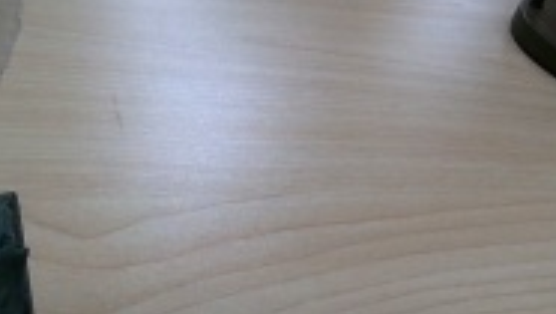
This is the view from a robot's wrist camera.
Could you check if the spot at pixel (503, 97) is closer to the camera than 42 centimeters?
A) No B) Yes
B
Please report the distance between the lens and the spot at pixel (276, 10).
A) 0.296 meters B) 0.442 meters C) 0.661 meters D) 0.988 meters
A
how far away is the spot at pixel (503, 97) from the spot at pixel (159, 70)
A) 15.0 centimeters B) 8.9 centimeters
A
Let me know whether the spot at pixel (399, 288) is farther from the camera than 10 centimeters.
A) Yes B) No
A
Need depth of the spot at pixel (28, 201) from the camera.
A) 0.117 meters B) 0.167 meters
B
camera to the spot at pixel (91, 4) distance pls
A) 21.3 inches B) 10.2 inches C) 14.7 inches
B
